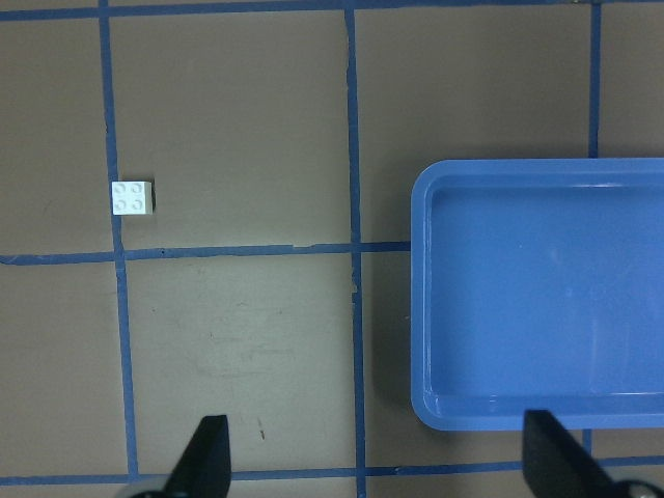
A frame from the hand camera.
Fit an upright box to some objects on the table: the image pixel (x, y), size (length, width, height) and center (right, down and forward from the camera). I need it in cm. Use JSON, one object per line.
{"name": "white toy brick", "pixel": [128, 197], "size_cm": [3.4, 3.1, 1.7], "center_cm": [-19.7, -5.0, 47.9]}

